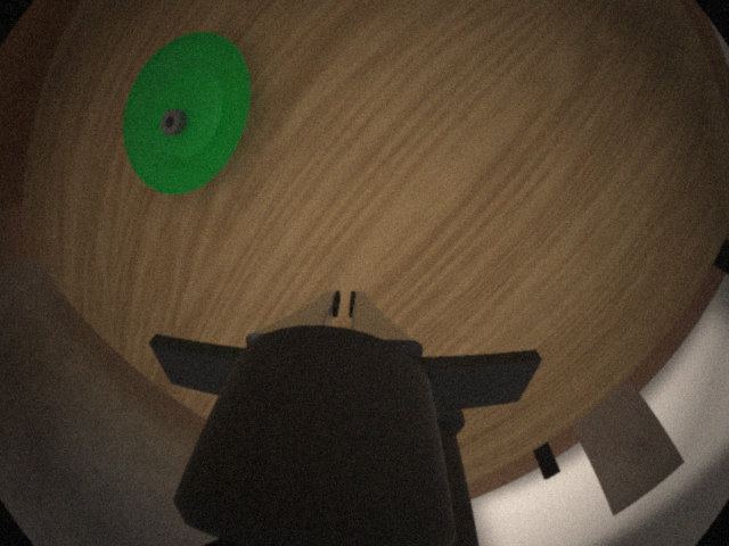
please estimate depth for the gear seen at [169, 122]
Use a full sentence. Along the camera's viewing axis, the gear seen at [169, 122] is 6.5 inches out.
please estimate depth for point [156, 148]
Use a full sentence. Along the camera's viewing axis, point [156, 148] is 7.1 inches out.
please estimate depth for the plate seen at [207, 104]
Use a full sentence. Along the camera's viewing axis, the plate seen at [207, 104] is 6.6 inches out.
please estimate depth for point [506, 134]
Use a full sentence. Along the camera's viewing axis, point [506, 134] is 7.2 inches out.
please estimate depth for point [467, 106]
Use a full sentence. Along the camera's viewing axis, point [467, 106] is 6.9 inches out.
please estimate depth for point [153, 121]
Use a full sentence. Along the camera's viewing axis, point [153, 121] is 6.7 inches out.
